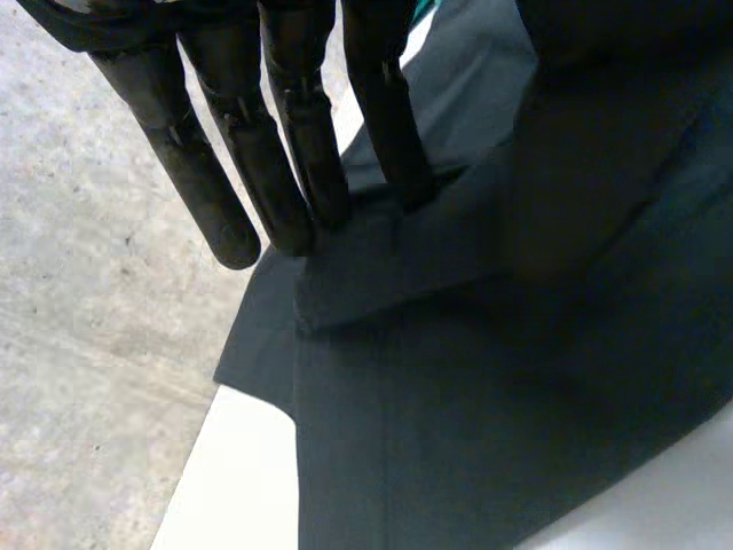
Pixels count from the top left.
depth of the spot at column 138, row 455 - 458 millimeters
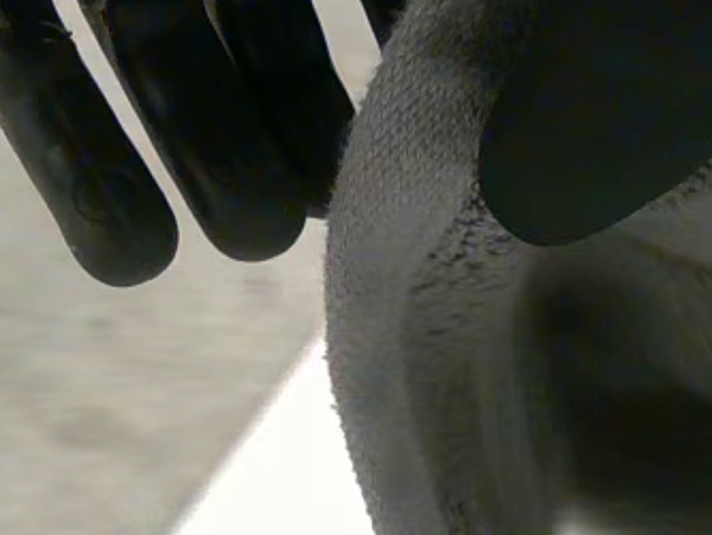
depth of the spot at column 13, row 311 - 623 millimeters
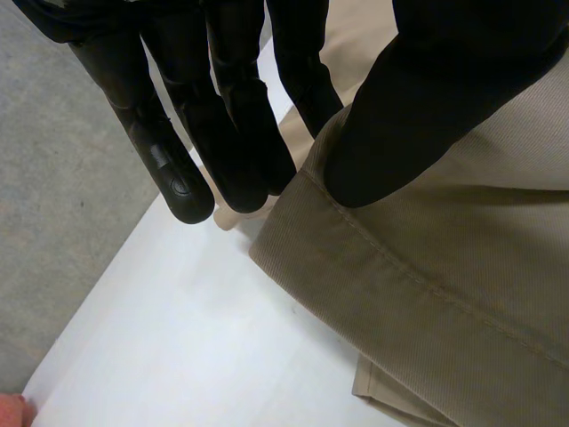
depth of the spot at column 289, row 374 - 238 millimeters
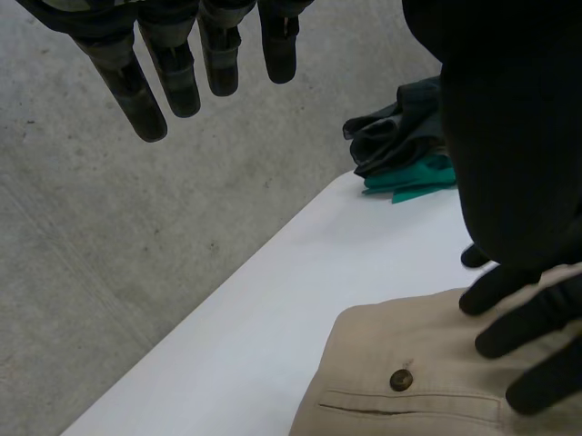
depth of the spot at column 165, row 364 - 564 millimeters
